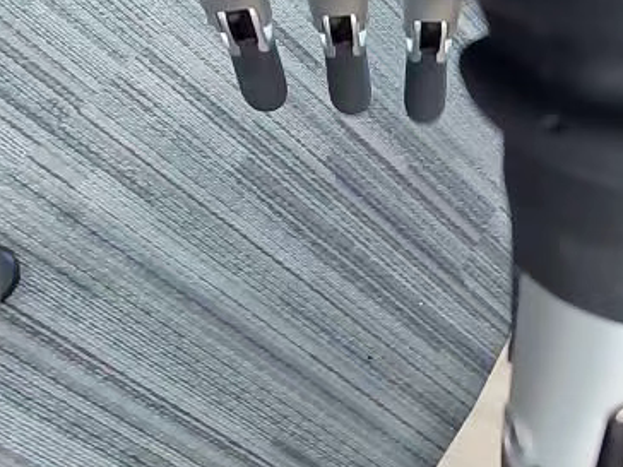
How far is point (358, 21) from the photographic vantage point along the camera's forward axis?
0.145 m

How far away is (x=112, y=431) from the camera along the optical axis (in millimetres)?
566

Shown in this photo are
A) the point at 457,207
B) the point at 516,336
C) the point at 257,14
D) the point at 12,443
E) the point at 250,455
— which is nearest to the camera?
the point at 516,336

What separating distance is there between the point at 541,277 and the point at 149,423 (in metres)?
0.578

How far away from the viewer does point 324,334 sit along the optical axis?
2.083 ft

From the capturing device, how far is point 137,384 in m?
0.575

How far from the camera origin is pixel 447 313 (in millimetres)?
686

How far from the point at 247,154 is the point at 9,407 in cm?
32.5

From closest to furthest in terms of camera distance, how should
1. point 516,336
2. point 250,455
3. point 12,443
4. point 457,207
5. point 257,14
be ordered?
1. point 516,336
2. point 257,14
3. point 12,443
4. point 250,455
5. point 457,207

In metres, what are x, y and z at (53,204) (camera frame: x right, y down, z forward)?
(-0.244, -0.031, 0.563)

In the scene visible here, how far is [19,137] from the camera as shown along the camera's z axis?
55.7 centimetres

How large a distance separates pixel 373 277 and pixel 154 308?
9.76 inches

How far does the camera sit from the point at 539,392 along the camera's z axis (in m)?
0.069

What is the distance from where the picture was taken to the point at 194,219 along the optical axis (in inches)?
23.62

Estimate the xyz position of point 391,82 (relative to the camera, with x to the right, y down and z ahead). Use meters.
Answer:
(0.107, -0.204, 0.682)

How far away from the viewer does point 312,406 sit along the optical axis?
2.051 feet

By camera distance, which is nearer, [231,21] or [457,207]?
[231,21]

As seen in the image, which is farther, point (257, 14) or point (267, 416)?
point (267, 416)

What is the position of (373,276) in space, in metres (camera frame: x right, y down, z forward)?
(0.080, 0.054, 0.657)

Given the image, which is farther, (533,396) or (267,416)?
(267,416)

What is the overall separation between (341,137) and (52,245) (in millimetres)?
325

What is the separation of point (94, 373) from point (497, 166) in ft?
1.814

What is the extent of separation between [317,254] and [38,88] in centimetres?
32.9
